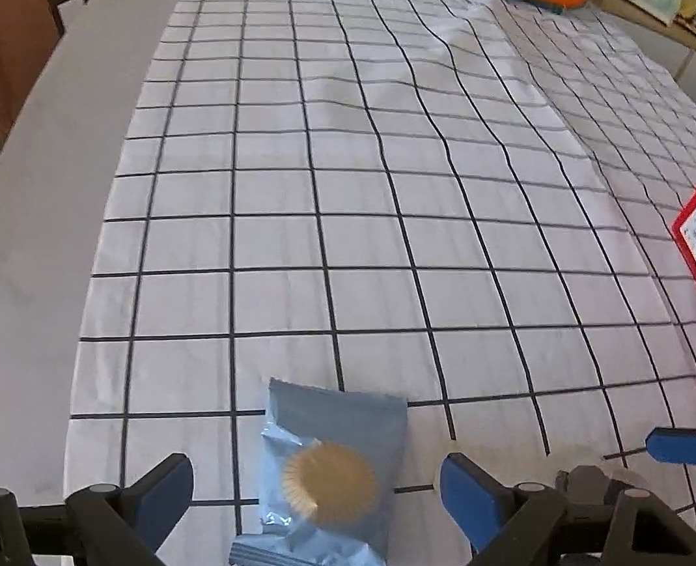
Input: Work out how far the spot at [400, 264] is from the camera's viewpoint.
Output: 26.0 cm.
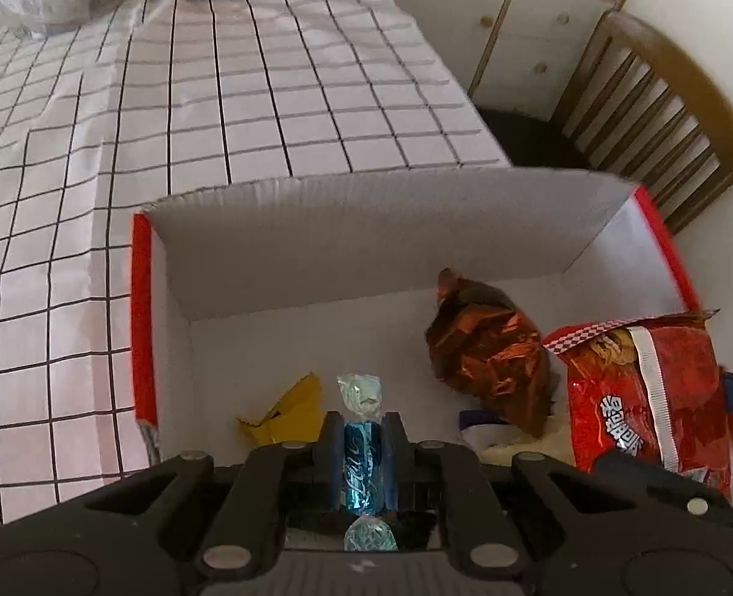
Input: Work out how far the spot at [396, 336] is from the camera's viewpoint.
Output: 28.5 cm.
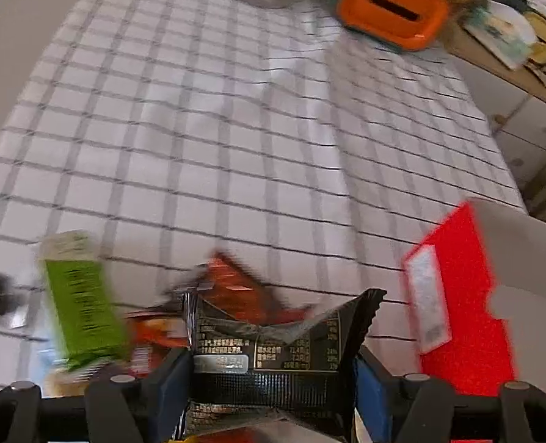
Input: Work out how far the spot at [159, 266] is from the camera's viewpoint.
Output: 35.3 cm.
